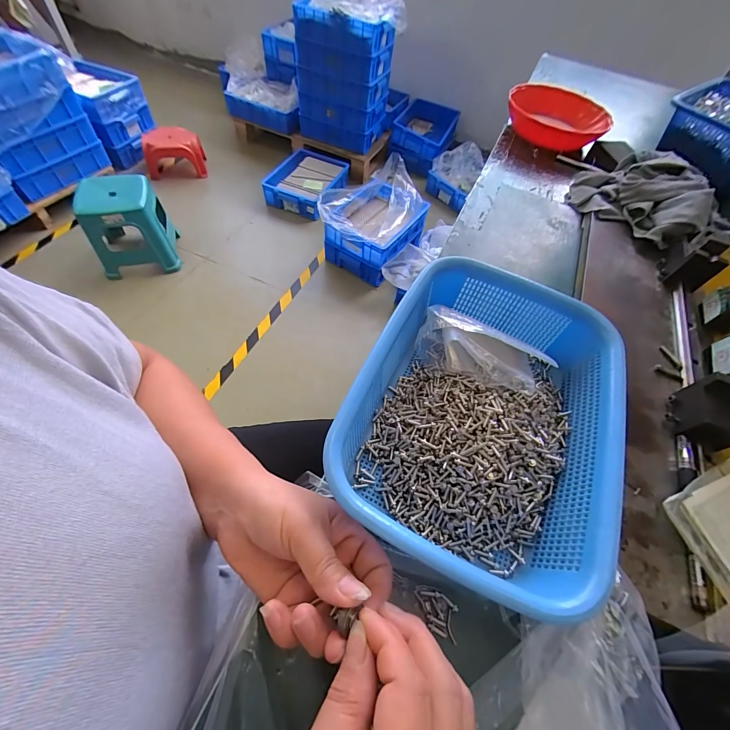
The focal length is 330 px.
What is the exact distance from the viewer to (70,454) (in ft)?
0.57

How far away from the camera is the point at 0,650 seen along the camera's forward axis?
12.7cm

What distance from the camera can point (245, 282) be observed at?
4.761 ft

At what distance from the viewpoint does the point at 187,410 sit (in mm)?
304

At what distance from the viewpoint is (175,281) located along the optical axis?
4.619 ft

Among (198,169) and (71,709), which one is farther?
(198,169)

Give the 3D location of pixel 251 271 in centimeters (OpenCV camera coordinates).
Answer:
(-50.9, -42.0, 148.9)

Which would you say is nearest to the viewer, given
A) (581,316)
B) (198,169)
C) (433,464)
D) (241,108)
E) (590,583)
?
(590,583)

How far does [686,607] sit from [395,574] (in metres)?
0.23

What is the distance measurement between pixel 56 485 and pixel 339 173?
1858mm

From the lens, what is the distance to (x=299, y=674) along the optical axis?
0.22m

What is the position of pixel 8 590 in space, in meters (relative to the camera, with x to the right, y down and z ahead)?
(-0.142, 0.090, 0.133)

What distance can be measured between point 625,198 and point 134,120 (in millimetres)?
2309

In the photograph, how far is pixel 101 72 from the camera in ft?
5.91

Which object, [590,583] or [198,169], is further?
[198,169]

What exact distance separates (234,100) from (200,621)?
8.633 feet

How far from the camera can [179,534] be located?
220mm

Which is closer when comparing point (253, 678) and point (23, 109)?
point (253, 678)

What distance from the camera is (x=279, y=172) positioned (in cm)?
174.5

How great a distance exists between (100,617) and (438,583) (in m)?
0.21

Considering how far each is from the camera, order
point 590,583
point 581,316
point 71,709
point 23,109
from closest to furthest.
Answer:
point 71,709, point 590,583, point 581,316, point 23,109

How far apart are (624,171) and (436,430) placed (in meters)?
0.60

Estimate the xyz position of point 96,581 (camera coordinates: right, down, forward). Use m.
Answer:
(-0.131, 0.106, 0.163)
